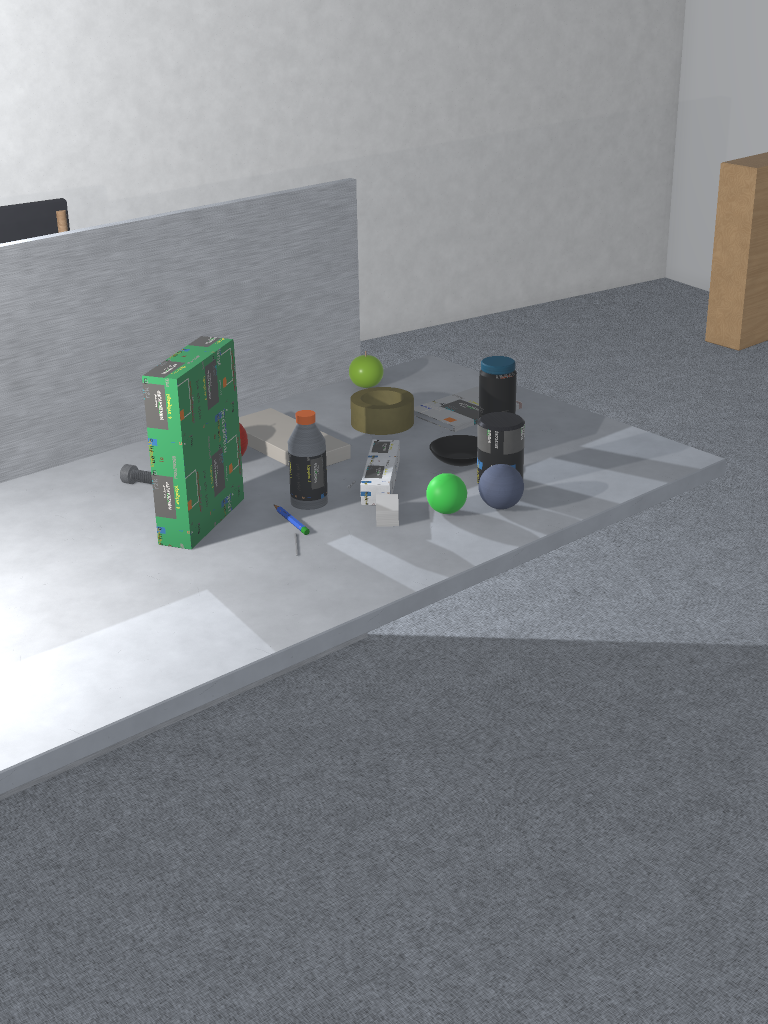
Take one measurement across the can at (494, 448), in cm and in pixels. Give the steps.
Actual span ≈ 7.2 cm
Edge pixels: (477, 448), (523, 448)
Apparent span = 523 - 477 = 46 px
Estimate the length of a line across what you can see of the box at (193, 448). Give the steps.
Actual span ≈ 28.7 cm
Edge pixels: (187, 345), (200, 540)
Apparent span = sqrt((200 - 187)^2 + (540 - 345)^2) = 195 px
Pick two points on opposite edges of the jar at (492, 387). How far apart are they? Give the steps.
Actual span ≈ 6.0 cm
Edge pixels: (479, 387), (515, 387)
Apparent span = 515 - 479 = 36 px
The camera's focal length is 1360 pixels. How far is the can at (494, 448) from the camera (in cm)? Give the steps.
Depth = focal length * actual span / apparent span = 1360 * 7.2 / 46 = 212.9 cm
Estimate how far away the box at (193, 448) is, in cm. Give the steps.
Depth = focal length * actual span / apparent span = 1360 * 28.7 / 195 = 200.2 cm
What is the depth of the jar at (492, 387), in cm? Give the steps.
Depth = focal length * actual span / apparent span = 1360 * 6.0 / 36 = 226.7 cm
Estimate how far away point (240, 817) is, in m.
2.651
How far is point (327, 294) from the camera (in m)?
2.846
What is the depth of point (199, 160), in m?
4.682
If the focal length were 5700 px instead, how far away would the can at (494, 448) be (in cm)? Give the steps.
Depth = focal length * actual span / apparent span = 5700 * 7.2 / 46 = 892.2 cm
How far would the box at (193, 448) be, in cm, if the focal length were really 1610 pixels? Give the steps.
Depth = focal length * actual span / apparent span = 1610 * 28.7 / 195 = 237.0 cm
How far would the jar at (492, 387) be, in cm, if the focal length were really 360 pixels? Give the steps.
Depth = focal length * actual span / apparent span = 360 * 6.0 / 36 = 60.0 cm
